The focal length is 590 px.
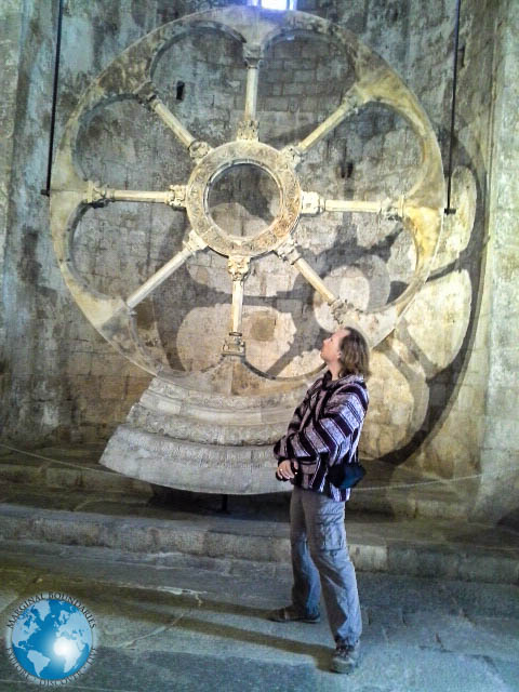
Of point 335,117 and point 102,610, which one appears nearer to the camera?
point 102,610

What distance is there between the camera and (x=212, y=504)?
181 inches

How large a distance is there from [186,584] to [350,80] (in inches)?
238

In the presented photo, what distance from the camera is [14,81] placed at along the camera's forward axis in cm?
564

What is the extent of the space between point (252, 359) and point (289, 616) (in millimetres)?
4410

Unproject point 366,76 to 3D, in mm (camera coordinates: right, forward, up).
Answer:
(849, 4707, 2151)

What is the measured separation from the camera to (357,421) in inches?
101

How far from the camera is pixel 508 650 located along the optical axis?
2.84 m

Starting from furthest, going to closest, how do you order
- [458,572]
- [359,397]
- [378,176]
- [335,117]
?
[378,176] > [335,117] > [458,572] > [359,397]

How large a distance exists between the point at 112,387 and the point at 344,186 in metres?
3.63

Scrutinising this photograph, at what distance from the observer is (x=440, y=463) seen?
5.66m

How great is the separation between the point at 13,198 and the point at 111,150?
157 cm

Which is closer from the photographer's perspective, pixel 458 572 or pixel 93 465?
pixel 458 572

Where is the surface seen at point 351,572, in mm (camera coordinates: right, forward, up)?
(407, 2602, -998)

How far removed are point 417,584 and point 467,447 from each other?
5.81ft

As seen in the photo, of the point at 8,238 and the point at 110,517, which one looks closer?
the point at 110,517

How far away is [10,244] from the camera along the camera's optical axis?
5.78 meters

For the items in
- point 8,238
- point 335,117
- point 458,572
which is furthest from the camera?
point 8,238

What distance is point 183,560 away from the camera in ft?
12.5

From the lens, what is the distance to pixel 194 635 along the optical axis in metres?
2.81

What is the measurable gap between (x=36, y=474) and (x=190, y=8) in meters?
5.69

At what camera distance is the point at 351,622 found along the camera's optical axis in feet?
8.42

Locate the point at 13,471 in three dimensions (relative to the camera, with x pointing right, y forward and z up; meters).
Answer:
(-2.07, 4.98, -1.06)
